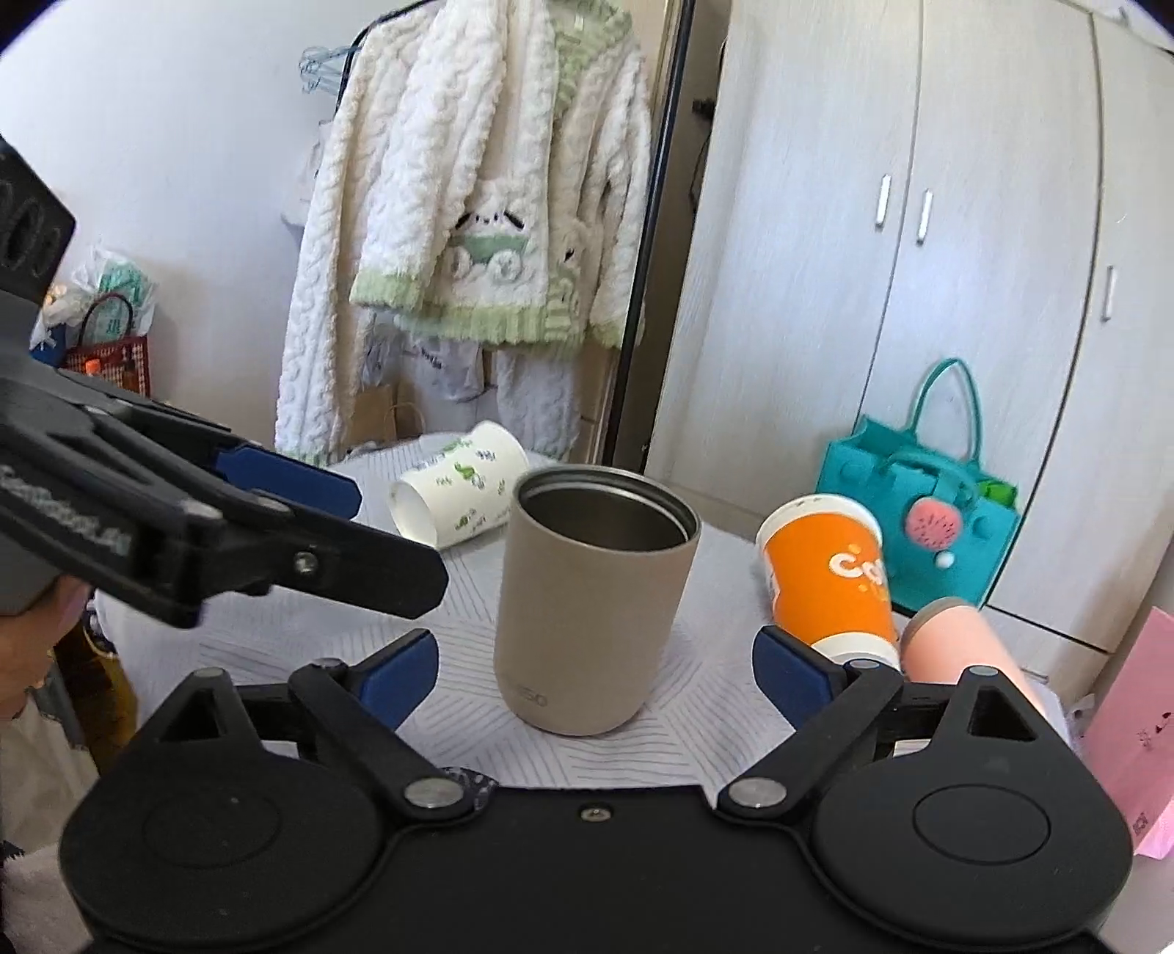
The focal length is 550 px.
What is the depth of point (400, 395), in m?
1.52
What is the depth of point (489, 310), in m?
0.73
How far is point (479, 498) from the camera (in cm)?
34.1
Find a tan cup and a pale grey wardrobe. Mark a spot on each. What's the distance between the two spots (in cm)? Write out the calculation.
Tan cup: at (580, 634), depth ≈ 19.9 cm
Pale grey wardrobe: at (910, 197), depth ≈ 66.3 cm
Gap across the image ≈ 76.1 cm
Depth gap = 66.3 - 19.9 = 46.4 cm
Distance = √(gap across the image² + depth gap²) = √(76.1² + 46.4²) = 89.1 cm
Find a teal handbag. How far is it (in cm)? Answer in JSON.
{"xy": [947, 518], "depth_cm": 60.4}
